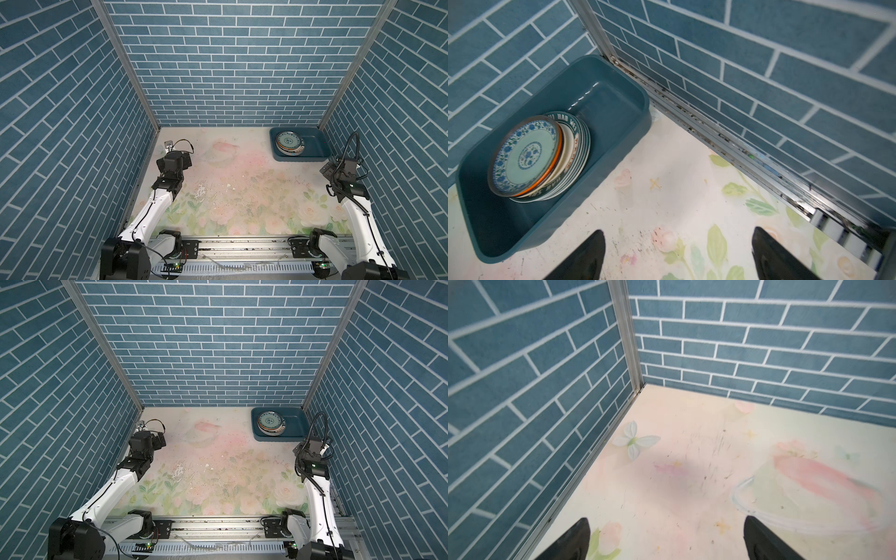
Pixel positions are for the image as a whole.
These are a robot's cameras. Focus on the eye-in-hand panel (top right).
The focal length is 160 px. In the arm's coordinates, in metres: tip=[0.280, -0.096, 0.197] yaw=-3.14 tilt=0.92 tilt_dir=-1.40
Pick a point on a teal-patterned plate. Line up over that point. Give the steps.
Teal-patterned plate: at (524, 155)
Where the gripper would land: (697, 228)
Error right in the image: about -0.332 m
Error up in the image: about 0.126 m
Image right, in the arm's axes = (cos(yaw), sin(yaw)) = (cos(-3.14), sin(-3.14)) = (-1.000, -0.002)
Image up, in the arm's axes = (-sin(yaw), cos(yaw)) = (0.002, -1.000)
Move = error right * image right + error up * image up = -0.332 * (-1.000, -0.002) + 0.126 * (0.002, -1.000) = (0.332, -0.125) m
Target = tip + move = (0.280, -0.096) + (0.332, -0.125) = (0.612, -0.221) m
Distance to move = sqrt(0.332^2 + (-0.125)^2) = 0.355 m
Lined up before the move (within 0.02 m)? 0.355 >= 0.02, so no
